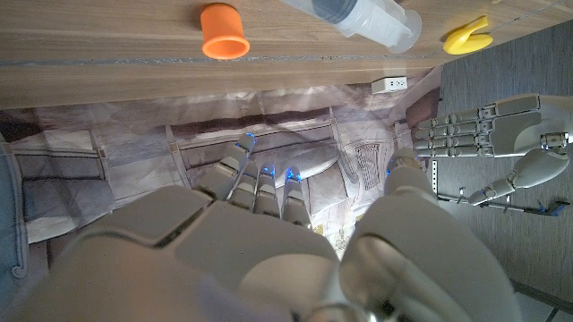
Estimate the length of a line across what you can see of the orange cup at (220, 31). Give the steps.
Real size ≈ 4.7 cm
Edge pixels: (202, 32), (242, 30)
Size in pixels = sqrt((242 - 202)^2 + (32 - 30)^2) = 40 px
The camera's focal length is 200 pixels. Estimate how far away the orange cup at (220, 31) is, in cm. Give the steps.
Distance = focal length * real size / size in pixels = 200 * 4.7 / 40 = 23.5 cm
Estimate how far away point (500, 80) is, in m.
1.487
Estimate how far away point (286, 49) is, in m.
0.393
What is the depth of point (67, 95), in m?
0.422
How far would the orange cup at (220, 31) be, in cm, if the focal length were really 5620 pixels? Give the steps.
Distance = focal length * real size / size in pixels = 5620 * 4.7 / 40 = 660.4 cm
